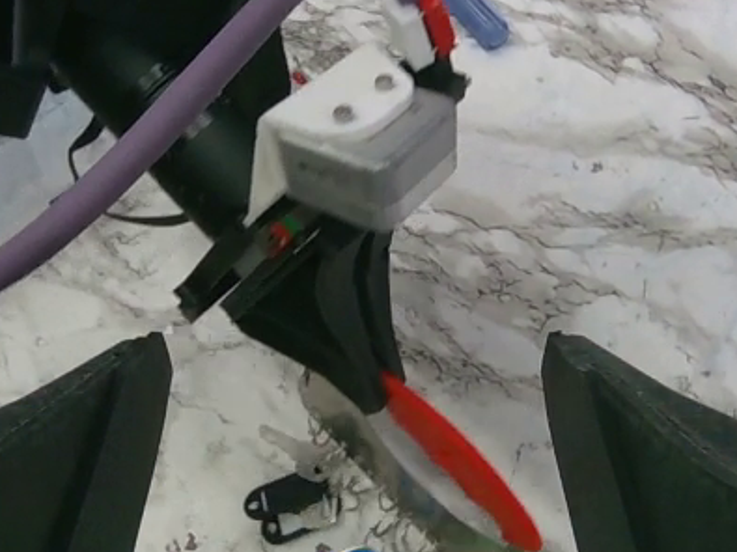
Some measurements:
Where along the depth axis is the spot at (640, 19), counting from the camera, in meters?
0.474 m.

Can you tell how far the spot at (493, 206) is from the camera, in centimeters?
45.3 cm.

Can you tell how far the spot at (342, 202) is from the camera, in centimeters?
21.3 cm.

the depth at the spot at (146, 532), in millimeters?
435 mm.

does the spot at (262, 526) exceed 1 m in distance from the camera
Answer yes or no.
No.

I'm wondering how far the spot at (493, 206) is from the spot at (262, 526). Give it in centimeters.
23.3 cm.

